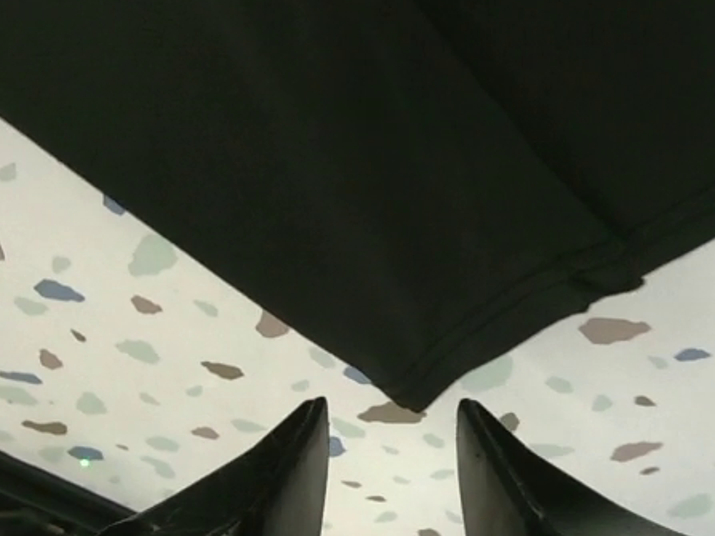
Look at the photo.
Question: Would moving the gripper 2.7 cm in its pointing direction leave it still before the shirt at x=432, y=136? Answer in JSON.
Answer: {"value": true}

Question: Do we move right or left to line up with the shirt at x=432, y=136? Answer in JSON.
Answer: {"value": "right"}

